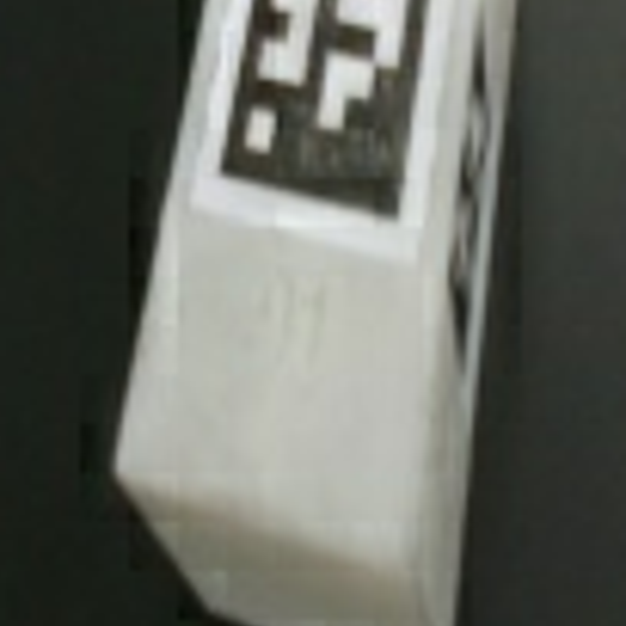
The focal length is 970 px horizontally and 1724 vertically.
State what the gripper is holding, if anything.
No gripper is visible

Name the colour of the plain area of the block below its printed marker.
Off-white

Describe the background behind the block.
Plain and dark grey

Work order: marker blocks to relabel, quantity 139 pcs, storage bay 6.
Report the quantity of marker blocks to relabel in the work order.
The work order lists 139 pcs to relabel.

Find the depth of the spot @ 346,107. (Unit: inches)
4 inches

